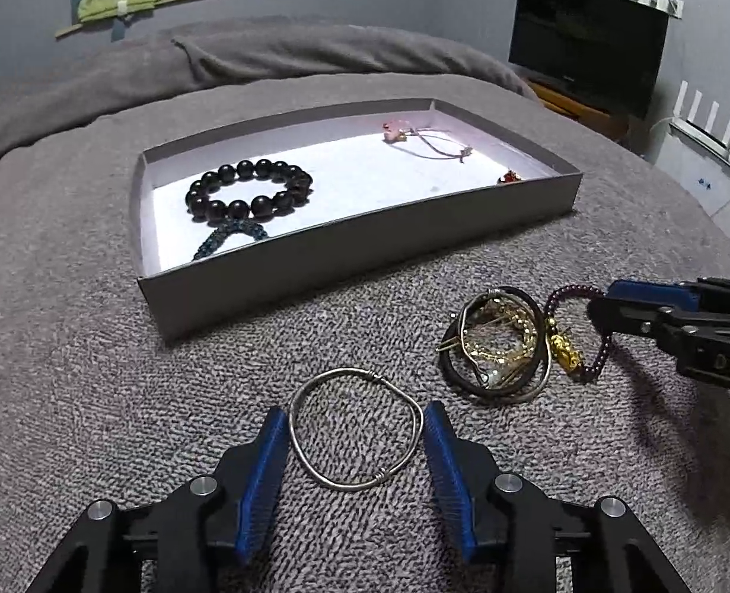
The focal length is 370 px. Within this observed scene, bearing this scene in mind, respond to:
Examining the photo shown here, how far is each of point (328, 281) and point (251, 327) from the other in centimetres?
4.2

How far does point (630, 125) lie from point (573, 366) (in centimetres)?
148.2

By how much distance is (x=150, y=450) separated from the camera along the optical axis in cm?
10.5

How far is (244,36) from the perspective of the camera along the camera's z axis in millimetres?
576

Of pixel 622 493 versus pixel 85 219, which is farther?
pixel 85 219

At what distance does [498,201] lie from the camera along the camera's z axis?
0.197 m

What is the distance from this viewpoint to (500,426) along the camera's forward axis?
0.408 feet

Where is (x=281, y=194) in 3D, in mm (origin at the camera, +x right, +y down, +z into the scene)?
(-52, -64, 218)

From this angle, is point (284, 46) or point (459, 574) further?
point (284, 46)

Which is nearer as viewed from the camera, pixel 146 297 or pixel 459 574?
pixel 459 574

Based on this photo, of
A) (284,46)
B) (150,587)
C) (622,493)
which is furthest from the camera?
(284,46)

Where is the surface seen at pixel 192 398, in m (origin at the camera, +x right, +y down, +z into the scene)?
(-0.065, 0.038, 0.123)

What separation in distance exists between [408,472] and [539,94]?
4.731 ft

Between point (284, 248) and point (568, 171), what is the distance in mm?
233

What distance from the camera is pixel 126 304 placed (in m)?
0.162

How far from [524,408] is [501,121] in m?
0.445

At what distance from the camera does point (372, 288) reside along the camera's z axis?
17.1 centimetres

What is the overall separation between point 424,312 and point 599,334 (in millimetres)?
100

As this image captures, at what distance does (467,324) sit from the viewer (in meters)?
0.153

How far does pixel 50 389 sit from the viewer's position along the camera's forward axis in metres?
0.119

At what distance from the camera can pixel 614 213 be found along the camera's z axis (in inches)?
10.22

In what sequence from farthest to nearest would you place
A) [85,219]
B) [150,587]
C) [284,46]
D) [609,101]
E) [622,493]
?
[609,101] → [284,46] → [85,219] → [622,493] → [150,587]

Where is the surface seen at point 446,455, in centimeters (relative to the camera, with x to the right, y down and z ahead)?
(2.1, 4.1, 8.7)
